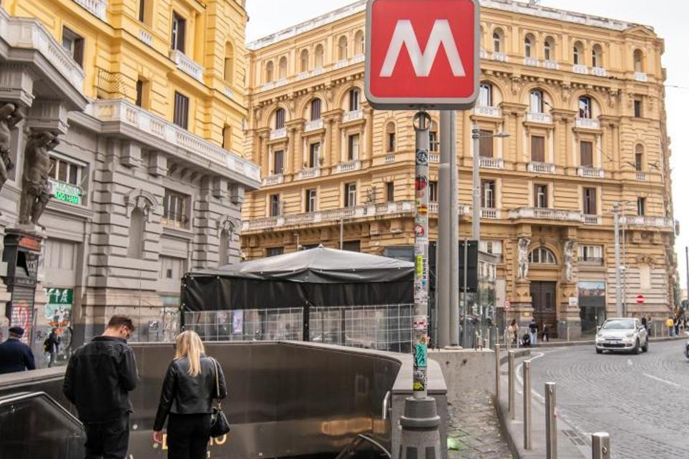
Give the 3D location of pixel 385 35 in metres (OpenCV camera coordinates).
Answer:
(0.29, -1.26, 4.62)

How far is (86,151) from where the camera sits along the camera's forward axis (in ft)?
73.6

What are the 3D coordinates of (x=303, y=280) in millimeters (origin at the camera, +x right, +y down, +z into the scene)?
(-801, 1053, 15132)

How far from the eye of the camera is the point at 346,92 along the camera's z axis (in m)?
49.2

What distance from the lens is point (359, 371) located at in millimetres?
9049

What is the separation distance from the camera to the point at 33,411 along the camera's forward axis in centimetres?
661

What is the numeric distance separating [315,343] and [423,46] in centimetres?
721

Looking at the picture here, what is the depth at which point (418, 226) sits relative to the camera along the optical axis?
16.9ft

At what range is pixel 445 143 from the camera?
491 inches

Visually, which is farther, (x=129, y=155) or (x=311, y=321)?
(x=129, y=155)

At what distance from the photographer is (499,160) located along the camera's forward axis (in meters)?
45.1

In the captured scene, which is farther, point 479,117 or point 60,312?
point 479,117

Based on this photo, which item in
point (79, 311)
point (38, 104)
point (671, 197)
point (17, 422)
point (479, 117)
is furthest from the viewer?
point (671, 197)

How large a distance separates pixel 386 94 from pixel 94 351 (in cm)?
368

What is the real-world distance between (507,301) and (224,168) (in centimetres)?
2218

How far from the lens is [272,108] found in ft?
179

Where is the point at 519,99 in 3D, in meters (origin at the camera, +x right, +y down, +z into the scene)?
(11.65, -8.64, 46.10)

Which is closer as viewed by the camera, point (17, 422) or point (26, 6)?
point (17, 422)

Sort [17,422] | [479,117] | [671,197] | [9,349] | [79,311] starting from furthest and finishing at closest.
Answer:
[671,197] > [479,117] > [79,311] > [9,349] > [17,422]

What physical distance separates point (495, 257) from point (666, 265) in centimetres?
2742

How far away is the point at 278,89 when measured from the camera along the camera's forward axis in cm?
5349

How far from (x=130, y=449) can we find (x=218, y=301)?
210 inches

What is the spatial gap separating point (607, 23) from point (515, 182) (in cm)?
1403
